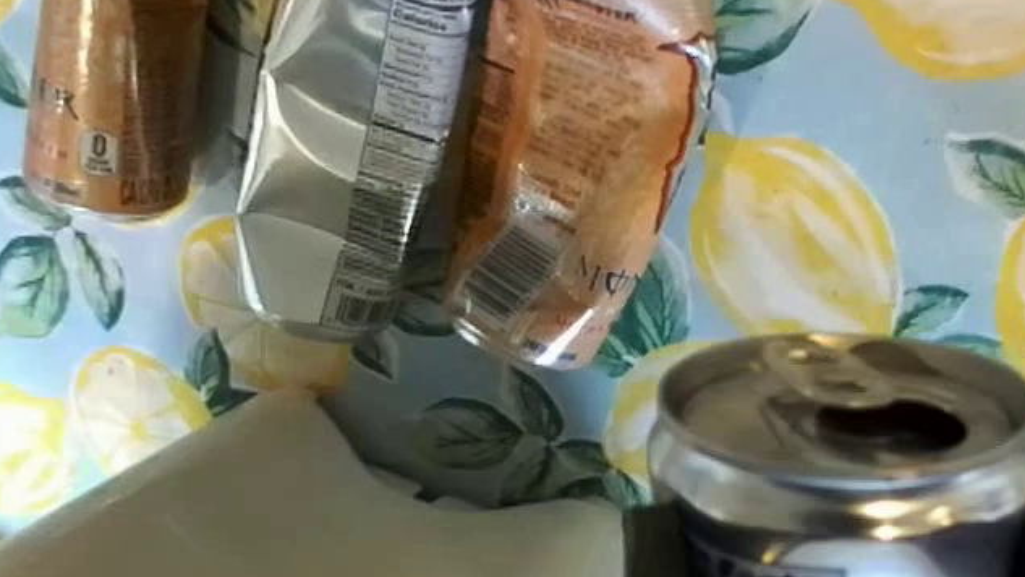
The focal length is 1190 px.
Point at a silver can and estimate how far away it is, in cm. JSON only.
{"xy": [363, 60], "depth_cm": 38.5}
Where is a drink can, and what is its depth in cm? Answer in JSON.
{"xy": [601, 20], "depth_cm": 36.5}
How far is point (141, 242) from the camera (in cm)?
49.6
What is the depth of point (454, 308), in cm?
41.7
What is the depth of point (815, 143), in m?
0.405
